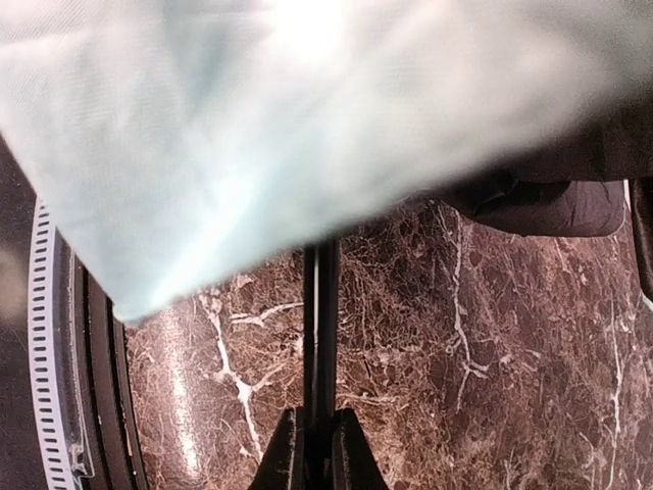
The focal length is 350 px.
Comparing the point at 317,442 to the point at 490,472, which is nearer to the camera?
the point at 317,442

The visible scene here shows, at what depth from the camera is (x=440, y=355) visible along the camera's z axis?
12.52 inches

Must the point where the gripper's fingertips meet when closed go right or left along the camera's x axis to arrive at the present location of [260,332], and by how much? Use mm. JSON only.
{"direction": "left", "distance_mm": 52}

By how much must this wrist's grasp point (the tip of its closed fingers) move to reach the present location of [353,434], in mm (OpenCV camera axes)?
(9, -6, -17)

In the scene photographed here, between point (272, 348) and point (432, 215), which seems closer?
point (272, 348)

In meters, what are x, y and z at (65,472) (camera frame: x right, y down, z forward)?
(-0.258, 0.232, 0.242)

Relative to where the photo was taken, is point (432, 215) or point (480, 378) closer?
point (480, 378)

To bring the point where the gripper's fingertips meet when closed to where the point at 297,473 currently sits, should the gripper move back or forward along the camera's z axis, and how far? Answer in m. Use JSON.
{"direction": "back", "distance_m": 0.028}

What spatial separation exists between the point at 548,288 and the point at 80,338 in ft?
1.701

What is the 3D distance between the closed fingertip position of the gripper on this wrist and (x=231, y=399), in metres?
0.229

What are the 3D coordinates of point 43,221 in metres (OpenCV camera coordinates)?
(-0.317, -0.029, 0.319)

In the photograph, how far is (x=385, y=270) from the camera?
13.37 inches

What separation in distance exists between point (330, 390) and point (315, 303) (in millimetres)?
22

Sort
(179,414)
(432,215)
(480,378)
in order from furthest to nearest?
1. (432,215)
2. (480,378)
3. (179,414)

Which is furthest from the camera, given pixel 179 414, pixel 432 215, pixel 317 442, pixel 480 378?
pixel 432 215

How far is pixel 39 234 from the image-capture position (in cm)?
31.4

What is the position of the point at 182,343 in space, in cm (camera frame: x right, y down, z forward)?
(-12.6, 9.1, 30.2)

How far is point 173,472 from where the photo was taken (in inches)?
10.33

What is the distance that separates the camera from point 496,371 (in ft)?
1.039

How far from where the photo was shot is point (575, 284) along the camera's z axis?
1.163 ft

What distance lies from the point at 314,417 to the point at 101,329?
0.307 metres

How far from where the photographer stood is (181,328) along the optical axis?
306mm

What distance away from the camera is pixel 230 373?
0.298 m

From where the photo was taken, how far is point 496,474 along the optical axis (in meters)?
0.282

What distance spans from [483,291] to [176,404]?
328 millimetres

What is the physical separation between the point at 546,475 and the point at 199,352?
408 mm

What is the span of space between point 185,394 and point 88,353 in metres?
0.111
